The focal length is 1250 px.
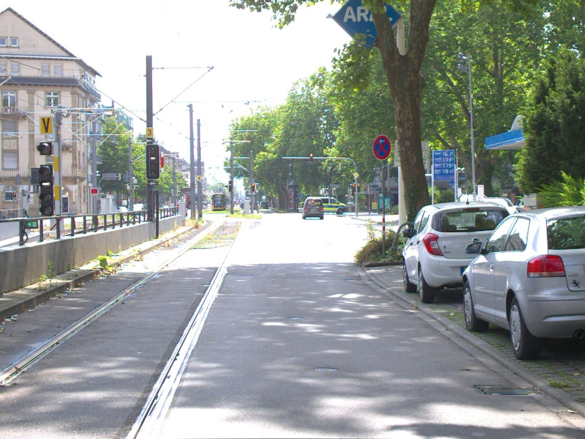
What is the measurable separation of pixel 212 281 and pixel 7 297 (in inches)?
258

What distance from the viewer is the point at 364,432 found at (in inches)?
328

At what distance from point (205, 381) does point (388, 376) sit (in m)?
1.65

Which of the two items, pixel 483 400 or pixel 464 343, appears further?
pixel 464 343

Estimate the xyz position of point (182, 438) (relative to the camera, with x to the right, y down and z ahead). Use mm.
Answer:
(-712, 1418, 8148)

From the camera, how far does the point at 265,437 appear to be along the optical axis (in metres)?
8.14

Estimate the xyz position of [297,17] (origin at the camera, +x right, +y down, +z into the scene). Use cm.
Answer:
(15, -604, 3759)

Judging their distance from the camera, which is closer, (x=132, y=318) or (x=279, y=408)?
(x=279, y=408)

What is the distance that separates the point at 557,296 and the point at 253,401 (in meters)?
3.36

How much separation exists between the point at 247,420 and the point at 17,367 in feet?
11.8

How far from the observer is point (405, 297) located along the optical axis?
20.3 m

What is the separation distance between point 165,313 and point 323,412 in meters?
8.15

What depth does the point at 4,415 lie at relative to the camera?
9051 mm

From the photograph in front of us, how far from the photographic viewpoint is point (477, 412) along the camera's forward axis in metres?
9.01

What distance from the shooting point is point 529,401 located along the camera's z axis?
9651 mm

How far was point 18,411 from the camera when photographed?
9.21 metres

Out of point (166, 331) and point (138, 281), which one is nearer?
point (166, 331)

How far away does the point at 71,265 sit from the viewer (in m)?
24.3

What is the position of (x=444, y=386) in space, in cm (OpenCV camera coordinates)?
(127, 139, 1050)

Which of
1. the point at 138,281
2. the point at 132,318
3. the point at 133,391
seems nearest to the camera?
the point at 133,391

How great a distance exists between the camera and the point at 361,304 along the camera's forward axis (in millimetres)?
18772

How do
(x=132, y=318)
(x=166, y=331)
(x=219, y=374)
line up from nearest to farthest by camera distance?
(x=219, y=374), (x=166, y=331), (x=132, y=318)

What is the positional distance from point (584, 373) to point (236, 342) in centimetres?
408
